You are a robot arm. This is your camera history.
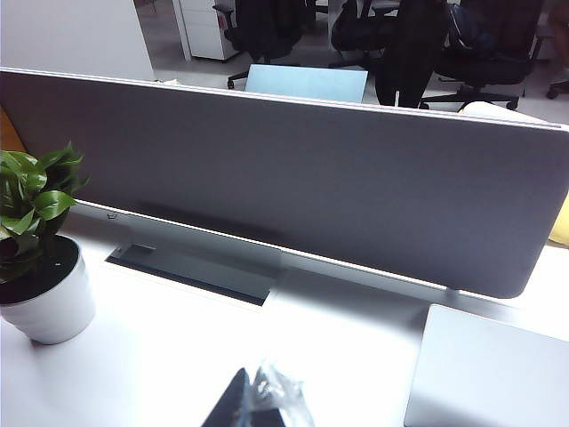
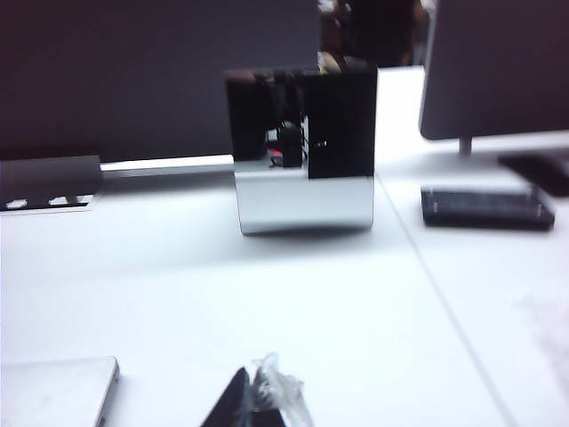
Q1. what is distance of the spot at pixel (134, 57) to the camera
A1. Around 0.71 metres.

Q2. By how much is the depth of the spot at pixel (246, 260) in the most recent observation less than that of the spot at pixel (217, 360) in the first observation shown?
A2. 0.11 metres.

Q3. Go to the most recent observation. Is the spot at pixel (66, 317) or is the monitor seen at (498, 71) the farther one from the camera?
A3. The monitor seen at (498, 71).

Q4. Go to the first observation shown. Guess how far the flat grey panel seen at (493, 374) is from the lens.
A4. Around 0.47 metres.

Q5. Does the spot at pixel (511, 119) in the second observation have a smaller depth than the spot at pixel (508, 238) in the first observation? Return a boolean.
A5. False

